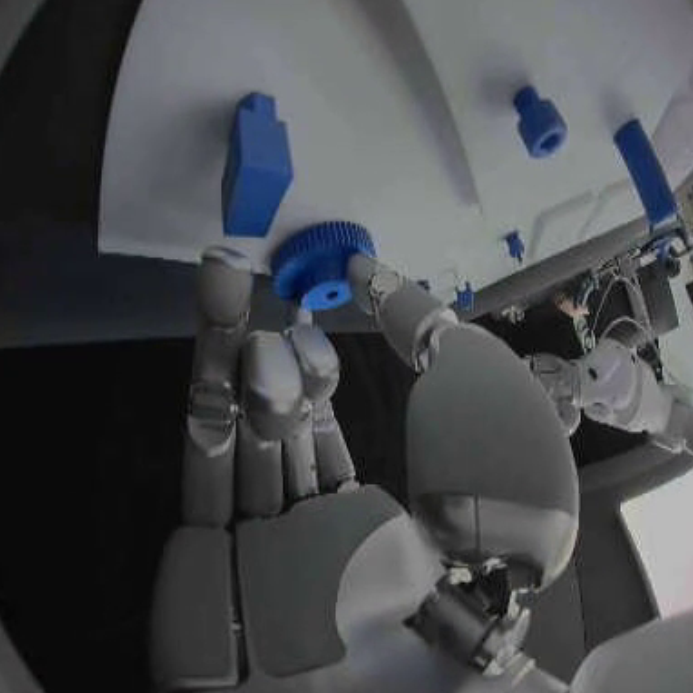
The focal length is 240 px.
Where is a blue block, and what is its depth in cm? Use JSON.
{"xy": [258, 171], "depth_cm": 4.5}
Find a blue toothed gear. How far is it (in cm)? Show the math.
Pixel: (311, 267)
Edge pixels: (299, 299), (342, 222)
Size in the image = √((342 − 299)² + (299 − 222)²) = 88 px
Physical size ≈ 4.3 cm
Depth = focal length × physical size / size in the image = 240 × 4.3 / 88 = 11.7 cm
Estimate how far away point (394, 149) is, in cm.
8.2
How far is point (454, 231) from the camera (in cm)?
15.6
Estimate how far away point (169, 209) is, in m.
0.071
